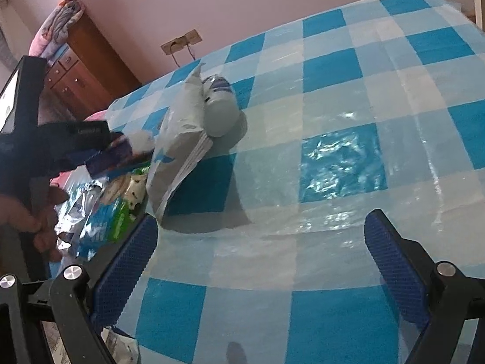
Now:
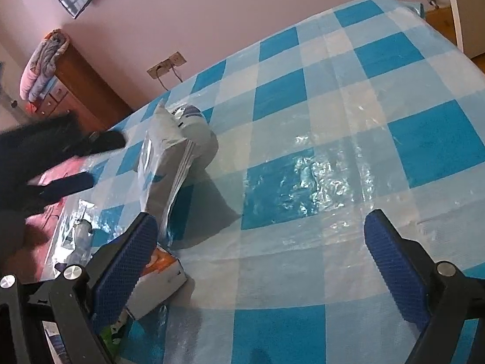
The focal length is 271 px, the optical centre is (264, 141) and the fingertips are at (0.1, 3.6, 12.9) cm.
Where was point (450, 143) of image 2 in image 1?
out of view
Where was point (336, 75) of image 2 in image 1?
[390, 58]
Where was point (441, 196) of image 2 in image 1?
out of view
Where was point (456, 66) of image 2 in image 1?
out of view
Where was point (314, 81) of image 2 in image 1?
[368, 61]
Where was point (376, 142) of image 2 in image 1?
[437, 124]
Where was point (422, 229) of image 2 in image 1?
out of view
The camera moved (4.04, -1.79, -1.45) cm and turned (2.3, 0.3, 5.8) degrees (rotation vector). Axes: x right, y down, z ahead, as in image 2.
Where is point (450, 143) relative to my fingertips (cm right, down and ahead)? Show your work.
Match in image 1: out of view, so can't triangulate
Estimated depth ≈ 13.9 cm
Right of the camera ≈ 11.5 cm
Down from the camera ≈ 0.1 cm
From the fingertips = (right, down, depth) - fingertips = (11.5, 0.1, 13.9) - (0.1, 3.6, 12.9) = (11.4, -3.5, 1.0) cm
Between the fingers? no
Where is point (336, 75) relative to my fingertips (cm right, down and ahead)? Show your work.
Match in image 1: (390, 58)
Lens distortion: too large to triangulate
Estimated depth ≈ 23.7 cm
Right of the camera ≈ 6.6 cm
Down from the camera ≈ -6.0 cm
From the fingertips = (right, down, depth) - fingertips = (6.6, -6.0, 23.7) - (0.1, 3.6, 12.9) = (6.5, -9.6, 10.8) cm
Between the fingers? no
